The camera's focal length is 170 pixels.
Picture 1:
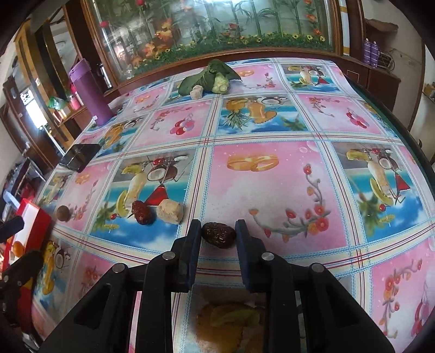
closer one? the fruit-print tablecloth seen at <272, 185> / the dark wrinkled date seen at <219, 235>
dark wrinkled date
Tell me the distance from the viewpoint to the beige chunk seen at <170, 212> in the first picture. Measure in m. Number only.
0.134
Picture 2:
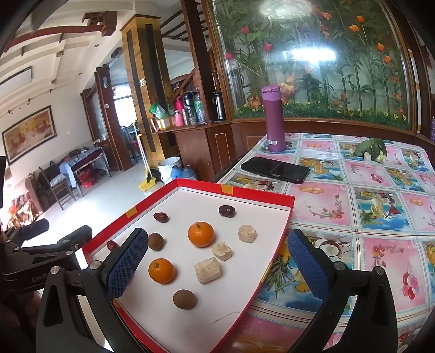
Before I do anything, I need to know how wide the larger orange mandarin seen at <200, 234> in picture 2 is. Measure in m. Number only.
0.036
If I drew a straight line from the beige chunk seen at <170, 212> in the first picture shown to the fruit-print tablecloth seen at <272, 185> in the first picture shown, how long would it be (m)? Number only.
0.093
